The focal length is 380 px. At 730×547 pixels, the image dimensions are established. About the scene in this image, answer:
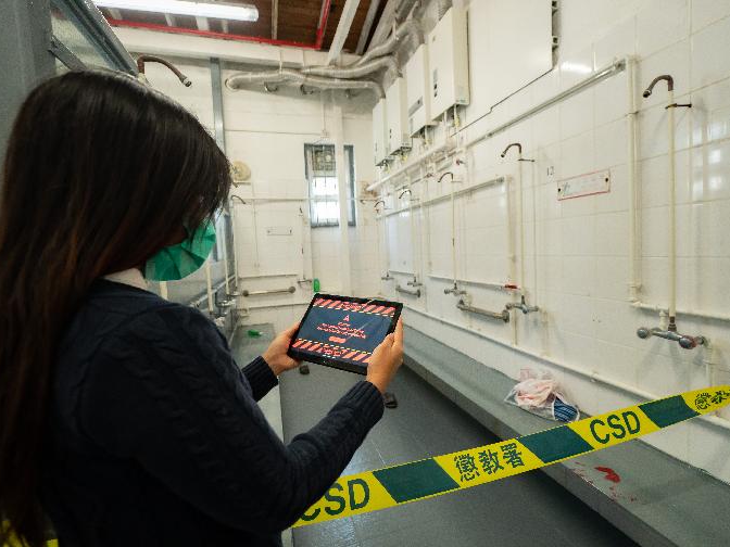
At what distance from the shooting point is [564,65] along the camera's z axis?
2111 millimetres

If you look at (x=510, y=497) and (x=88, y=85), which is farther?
(x=510, y=497)

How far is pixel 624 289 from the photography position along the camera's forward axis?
1.83 meters

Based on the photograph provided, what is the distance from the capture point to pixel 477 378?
2861 millimetres

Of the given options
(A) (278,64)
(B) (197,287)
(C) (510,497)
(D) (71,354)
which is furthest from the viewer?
(A) (278,64)

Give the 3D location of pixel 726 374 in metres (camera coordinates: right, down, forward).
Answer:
(1.46, 0.41, 1.44)

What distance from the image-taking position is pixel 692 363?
5.10ft

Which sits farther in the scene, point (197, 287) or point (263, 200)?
point (263, 200)

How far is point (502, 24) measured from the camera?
254cm

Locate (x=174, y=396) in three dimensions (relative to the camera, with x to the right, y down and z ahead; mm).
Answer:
(-217, 142, 453)

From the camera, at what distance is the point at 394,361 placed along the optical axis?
89 cm

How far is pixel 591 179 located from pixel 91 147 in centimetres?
218

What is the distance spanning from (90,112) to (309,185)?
5121 millimetres

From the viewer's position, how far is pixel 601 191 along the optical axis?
1925 millimetres

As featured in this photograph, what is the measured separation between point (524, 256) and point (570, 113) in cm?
92

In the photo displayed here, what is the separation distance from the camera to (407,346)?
3.93 m

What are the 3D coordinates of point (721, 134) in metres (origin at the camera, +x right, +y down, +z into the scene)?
(1.40, -0.55, 1.40)

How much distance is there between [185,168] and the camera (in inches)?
21.5

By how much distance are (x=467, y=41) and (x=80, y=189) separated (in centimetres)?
333

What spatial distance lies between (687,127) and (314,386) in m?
3.32

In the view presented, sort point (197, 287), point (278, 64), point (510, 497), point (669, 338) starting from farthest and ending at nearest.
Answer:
point (278, 64) → point (197, 287) → point (510, 497) → point (669, 338)

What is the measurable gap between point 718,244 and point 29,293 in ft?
6.78

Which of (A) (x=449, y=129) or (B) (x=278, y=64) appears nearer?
(A) (x=449, y=129)
